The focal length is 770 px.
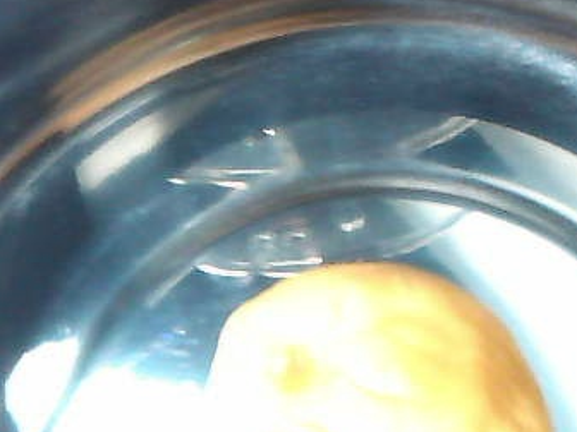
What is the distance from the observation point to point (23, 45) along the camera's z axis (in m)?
0.13

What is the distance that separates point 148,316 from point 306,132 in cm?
4.8

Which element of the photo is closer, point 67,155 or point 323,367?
point 323,367

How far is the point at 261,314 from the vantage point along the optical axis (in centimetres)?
10.4

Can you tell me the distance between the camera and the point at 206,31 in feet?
0.46

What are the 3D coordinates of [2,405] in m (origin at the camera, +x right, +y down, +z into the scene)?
(-0.053, 0.036, 0.150)

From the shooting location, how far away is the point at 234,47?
141 millimetres

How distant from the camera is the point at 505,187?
0.14 metres

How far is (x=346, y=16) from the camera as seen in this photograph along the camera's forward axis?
138 mm

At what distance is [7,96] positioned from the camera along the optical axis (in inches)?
5.23

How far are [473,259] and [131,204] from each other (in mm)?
66

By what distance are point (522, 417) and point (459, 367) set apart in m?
0.01

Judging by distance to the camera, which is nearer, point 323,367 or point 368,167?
point 323,367

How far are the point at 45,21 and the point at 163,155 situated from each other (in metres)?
0.03

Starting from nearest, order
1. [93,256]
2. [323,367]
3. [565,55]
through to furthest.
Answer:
[323,367]
[565,55]
[93,256]

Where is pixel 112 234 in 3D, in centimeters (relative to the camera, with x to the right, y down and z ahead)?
(-3.3, 0.4, 15.3)

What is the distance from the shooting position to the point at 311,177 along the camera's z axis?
0.15 m

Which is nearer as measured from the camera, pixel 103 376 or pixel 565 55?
pixel 565 55

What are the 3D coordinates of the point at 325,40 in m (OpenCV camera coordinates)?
(0.007, -0.031, 0.140)

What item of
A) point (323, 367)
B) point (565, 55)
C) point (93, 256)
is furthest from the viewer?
point (93, 256)

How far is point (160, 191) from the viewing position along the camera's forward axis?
0.15 metres

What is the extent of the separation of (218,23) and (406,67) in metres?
0.03
